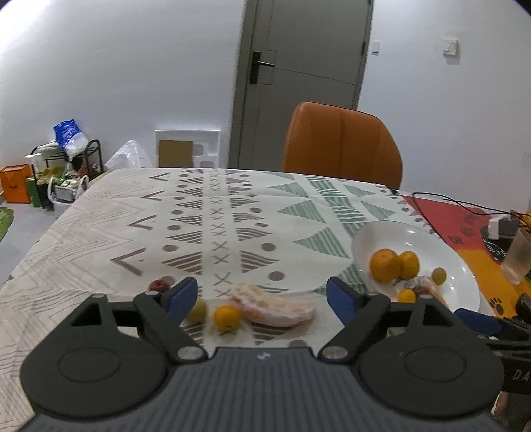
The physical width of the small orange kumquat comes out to 2.6 cm.
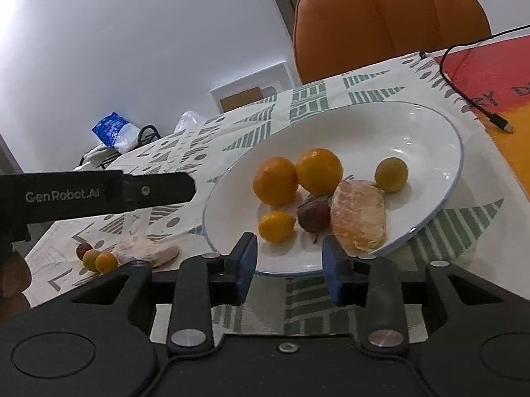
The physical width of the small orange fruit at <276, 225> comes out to 2.6 cm.
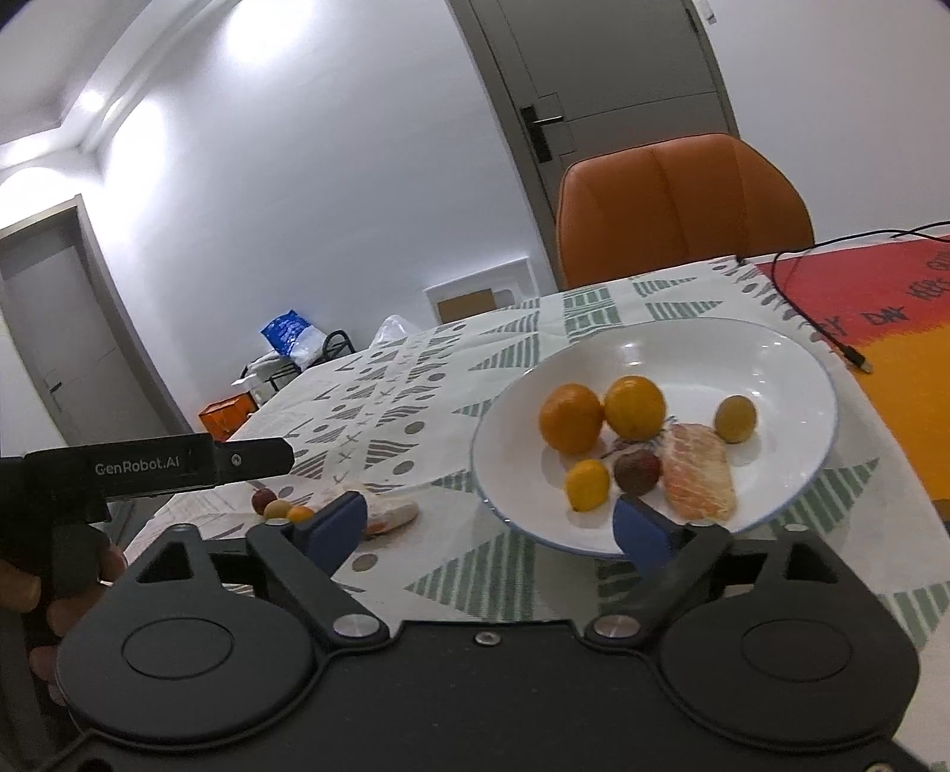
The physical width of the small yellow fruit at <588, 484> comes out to 2.4 cm.
